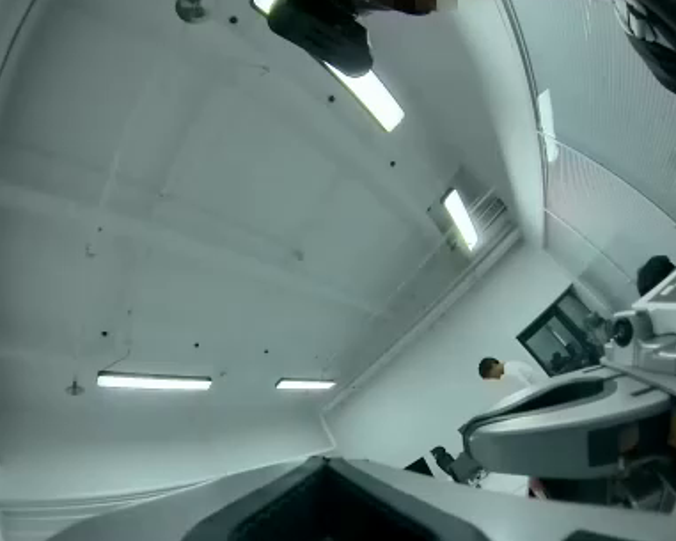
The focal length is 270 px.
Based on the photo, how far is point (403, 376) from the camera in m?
4.340

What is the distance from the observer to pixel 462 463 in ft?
6.230

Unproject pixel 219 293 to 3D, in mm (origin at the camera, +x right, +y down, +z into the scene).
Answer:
(-1315, 222, 2818)

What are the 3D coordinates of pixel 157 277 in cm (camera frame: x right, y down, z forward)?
(-175.0, 0.3, 231.6)

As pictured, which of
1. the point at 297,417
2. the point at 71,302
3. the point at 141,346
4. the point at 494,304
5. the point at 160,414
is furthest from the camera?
the point at 297,417

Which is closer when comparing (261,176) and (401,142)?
(261,176)

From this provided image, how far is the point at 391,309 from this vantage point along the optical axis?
4769 millimetres

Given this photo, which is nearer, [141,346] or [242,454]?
[141,346]

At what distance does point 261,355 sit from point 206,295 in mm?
1486

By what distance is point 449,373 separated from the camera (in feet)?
12.899

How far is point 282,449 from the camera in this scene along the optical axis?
382.6 centimetres

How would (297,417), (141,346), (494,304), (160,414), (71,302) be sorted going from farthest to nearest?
(297,417), (494,304), (160,414), (141,346), (71,302)

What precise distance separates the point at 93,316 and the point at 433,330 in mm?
4717

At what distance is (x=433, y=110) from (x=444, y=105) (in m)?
0.227

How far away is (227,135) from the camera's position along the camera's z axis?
6.769 feet

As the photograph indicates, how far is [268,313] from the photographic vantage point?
340.5 centimetres

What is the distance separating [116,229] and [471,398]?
188.42 inches

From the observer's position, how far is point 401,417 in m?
4.055

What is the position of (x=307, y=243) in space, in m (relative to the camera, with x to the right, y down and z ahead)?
(-0.343, -0.312, 3.126)

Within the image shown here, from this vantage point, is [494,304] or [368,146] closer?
[368,146]

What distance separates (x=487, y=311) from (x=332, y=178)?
3.074m

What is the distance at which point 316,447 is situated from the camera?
427.8cm

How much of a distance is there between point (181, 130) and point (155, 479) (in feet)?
12.555
